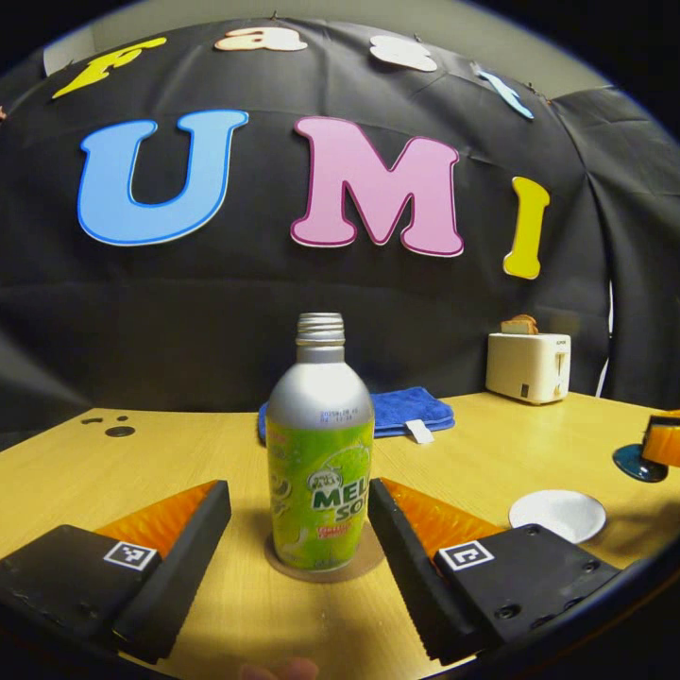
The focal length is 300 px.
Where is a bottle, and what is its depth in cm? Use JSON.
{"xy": [321, 453], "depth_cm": 14.5}
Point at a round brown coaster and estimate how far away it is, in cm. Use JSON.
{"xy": [371, 561], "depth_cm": 16.3}
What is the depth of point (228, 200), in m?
0.429
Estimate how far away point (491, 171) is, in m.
0.484
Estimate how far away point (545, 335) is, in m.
0.521
